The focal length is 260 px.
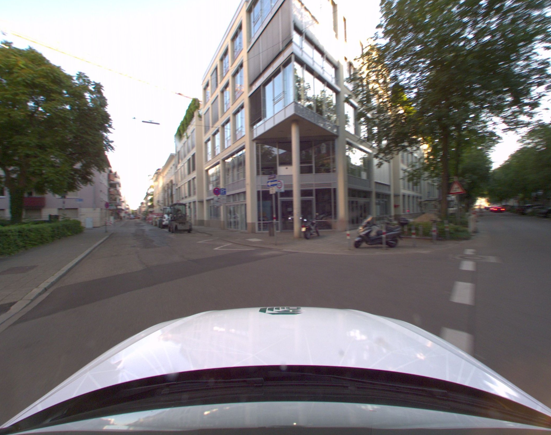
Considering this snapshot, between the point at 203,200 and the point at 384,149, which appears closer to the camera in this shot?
the point at 384,149

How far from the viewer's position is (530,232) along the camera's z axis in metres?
15.3

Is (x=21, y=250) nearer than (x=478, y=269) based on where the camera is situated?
No

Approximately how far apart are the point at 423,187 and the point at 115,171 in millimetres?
59739

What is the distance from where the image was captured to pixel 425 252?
9.67 meters

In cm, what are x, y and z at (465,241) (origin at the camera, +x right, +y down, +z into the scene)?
(942, 114, 1266)

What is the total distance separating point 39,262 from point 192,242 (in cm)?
650

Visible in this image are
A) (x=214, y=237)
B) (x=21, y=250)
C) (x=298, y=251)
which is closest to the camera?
(x=298, y=251)

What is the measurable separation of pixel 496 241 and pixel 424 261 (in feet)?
24.6

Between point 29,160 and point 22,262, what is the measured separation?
14108mm

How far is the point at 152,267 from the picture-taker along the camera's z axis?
25.6ft

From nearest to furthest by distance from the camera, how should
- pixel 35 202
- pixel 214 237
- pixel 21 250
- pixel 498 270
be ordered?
pixel 498 270 → pixel 21 250 → pixel 214 237 → pixel 35 202

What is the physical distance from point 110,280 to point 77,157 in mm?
18756

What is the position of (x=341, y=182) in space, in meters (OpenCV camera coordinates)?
(4.59, -2.42, 17.59)

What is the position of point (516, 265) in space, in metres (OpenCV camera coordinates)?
(6.37, 1.25, 6.75)

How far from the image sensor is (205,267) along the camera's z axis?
7382 mm

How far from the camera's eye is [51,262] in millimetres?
9250

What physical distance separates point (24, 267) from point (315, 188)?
1496 cm

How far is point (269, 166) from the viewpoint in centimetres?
2357

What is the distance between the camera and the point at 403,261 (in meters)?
7.82

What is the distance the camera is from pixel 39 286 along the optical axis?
607 centimetres

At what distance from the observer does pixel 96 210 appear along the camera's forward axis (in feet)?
119

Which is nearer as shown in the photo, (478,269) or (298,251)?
(478,269)
